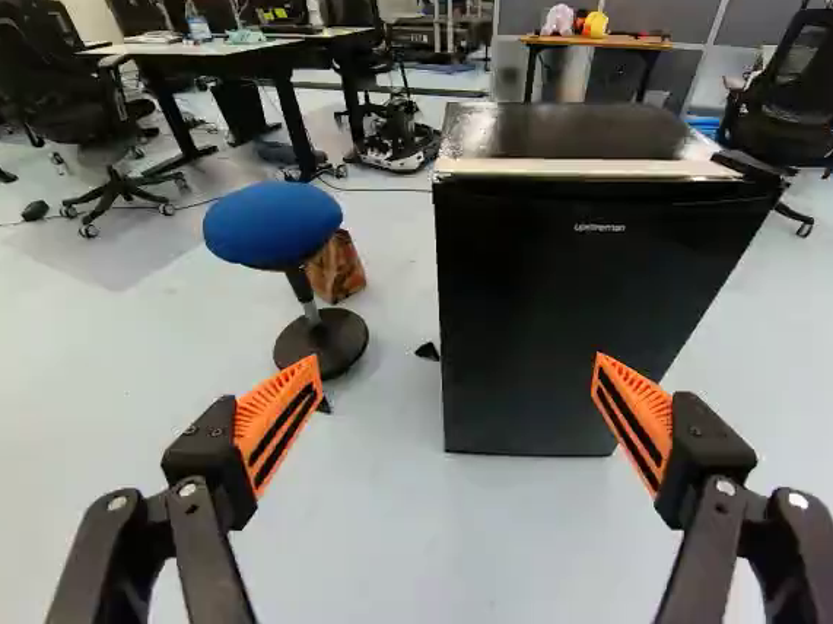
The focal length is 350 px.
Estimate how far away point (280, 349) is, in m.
1.117
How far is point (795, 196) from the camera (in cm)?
210.5
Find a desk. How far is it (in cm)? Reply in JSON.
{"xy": [242, 53], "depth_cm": 136.5}
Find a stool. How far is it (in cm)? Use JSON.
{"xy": [274, 223], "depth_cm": 76.9}
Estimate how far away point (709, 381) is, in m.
1.107
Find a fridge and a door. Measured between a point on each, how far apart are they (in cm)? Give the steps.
Fridge: at (571, 129), depth ≈ 60.5 cm
Door: at (520, 311), depth ≈ 58.9 cm
Gap in the image plane ≈ 33.0 cm
Depth gap = 60.5 - 58.9 = 1.6 cm
Distance = √(gap in the image plane² + depth gap²) = √(33.0² + 1.6²) = 33.0 cm
